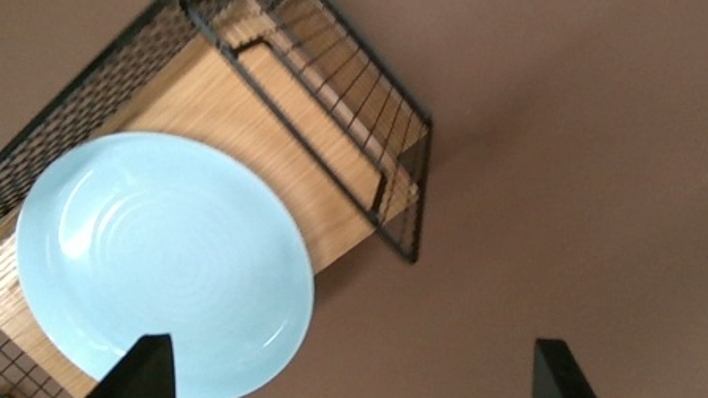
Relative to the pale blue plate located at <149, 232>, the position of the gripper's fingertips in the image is lower.
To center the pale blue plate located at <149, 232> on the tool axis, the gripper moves 13.3 cm to the left and 2.1 cm down.
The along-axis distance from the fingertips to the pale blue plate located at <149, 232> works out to 18.9 cm.
